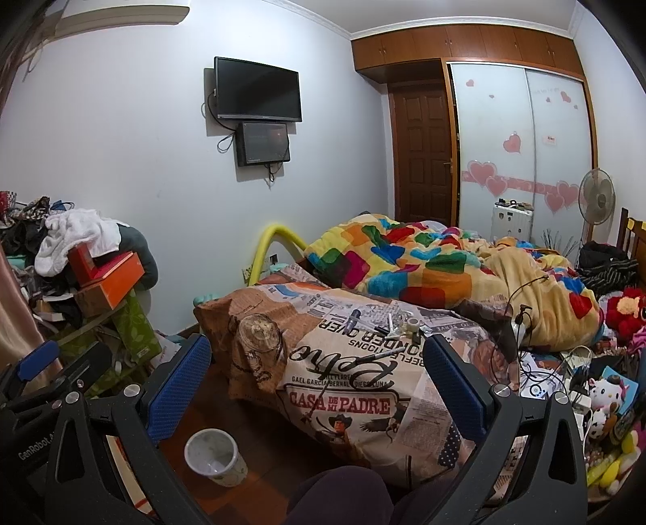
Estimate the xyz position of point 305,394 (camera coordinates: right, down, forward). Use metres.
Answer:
(-0.025, 0.311, 0.555)

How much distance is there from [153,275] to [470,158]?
8.486 ft

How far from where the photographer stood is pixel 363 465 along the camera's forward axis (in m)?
0.442

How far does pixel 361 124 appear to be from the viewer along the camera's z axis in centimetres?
237.1

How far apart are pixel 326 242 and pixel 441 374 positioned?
1.137 metres

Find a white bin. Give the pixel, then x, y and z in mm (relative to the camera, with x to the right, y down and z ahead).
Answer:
[215,456], at (-378, 712, 680)

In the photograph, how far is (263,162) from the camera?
1485mm

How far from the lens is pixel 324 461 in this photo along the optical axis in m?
0.699

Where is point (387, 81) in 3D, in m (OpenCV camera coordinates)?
(0.907, -2.353, 2.406)

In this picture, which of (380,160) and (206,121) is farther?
(380,160)

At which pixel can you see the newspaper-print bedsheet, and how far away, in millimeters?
(343, 364), 565 millimeters

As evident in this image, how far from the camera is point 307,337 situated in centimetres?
67.4

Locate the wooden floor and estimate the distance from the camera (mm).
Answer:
(250, 420), 884 mm

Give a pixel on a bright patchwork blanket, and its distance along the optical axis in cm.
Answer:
(424, 263), 85.2 cm

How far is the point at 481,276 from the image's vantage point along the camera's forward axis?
728 millimetres

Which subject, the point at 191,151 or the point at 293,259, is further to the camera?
the point at 293,259

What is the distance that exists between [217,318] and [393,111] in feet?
10.338

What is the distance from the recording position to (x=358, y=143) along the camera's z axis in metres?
2.391

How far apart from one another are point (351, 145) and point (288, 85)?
1.027 meters

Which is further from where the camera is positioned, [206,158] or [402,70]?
[402,70]

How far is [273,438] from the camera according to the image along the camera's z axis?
80.3 cm
